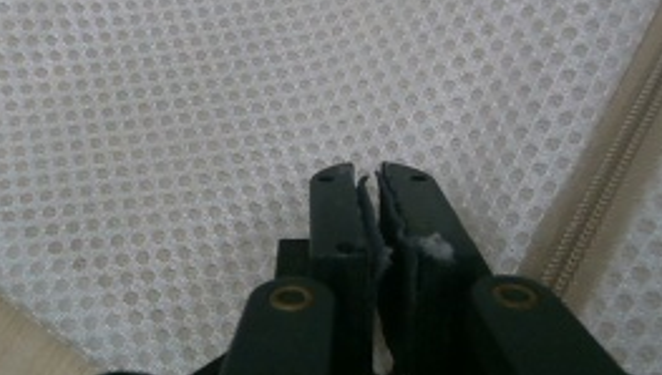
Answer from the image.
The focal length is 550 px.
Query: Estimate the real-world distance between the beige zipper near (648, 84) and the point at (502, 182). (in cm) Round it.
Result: approximately 4 cm
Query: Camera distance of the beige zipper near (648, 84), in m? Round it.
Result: approximately 0.13 m
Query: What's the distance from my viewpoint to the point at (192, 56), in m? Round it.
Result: approximately 0.15 m
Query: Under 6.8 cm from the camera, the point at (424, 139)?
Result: no
